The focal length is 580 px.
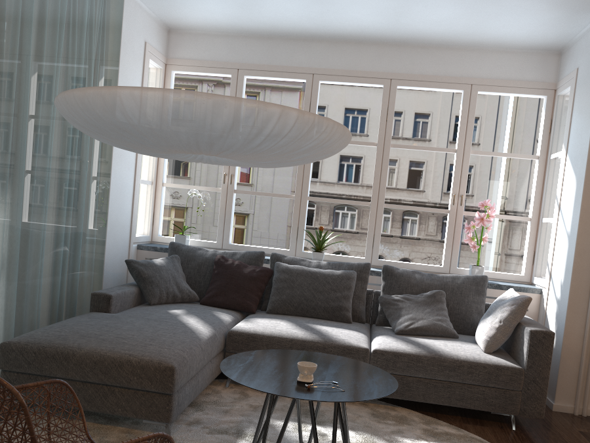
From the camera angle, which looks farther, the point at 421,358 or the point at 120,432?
the point at 421,358

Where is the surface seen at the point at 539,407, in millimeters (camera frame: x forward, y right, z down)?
(3563, 1524, 1154)

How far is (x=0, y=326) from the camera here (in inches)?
129

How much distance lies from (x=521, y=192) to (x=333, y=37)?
167ft

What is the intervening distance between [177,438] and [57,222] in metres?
1.71

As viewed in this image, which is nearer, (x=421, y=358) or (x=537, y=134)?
(x=421, y=358)

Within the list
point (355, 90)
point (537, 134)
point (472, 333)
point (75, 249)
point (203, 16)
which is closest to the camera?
point (75, 249)

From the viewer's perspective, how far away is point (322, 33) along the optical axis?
16.8ft

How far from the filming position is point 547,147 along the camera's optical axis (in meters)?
5.02

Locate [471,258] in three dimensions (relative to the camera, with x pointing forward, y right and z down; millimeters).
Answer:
(55404, 16792, 3520)

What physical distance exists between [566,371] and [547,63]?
2573mm

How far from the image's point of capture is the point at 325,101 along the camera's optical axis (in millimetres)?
61812

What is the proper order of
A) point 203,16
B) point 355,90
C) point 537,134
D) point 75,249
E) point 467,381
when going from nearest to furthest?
point 467,381, point 75,249, point 203,16, point 537,134, point 355,90

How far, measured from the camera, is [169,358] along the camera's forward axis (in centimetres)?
293

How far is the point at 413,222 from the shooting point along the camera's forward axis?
190 feet

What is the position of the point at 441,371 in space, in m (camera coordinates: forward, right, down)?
(3.63, 0.93, 0.94)

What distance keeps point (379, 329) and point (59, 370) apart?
7.49 ft

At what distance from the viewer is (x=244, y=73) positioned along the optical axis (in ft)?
17.6

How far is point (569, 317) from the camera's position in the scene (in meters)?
4.08

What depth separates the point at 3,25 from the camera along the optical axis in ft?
10.3

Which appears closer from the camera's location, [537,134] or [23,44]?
[23,44]

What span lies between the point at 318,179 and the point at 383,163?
5673 centimetres

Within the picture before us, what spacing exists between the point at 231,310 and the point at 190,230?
6067 cm
